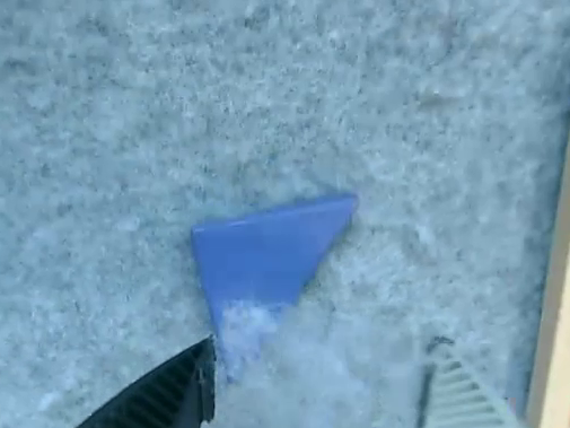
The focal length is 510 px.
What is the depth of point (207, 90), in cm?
13.8
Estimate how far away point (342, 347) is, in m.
0.16
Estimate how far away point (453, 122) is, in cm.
13.8
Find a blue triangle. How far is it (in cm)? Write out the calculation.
Position in the image: (259, 259)
Edges: (271, 210), (293, 303)
Apparent span = √((293 − 271)² + (303 − 210)²) = 96 px
Physical span ≈ 2.9 cm
Distance = focal length × physical span ÷ apparent span = 510 × 2.9 ÷ 96 = 15.4 cm
